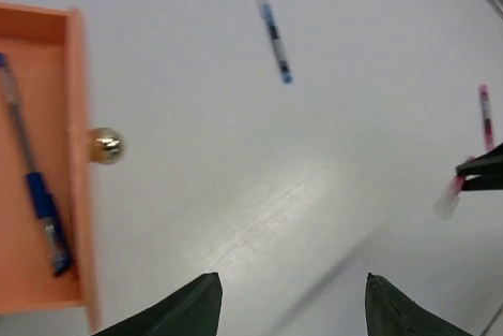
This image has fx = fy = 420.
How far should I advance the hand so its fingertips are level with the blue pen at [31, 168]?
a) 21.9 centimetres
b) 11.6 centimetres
b)
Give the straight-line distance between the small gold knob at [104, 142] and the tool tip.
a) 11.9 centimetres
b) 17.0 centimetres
b)
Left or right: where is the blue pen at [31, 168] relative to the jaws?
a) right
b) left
b)
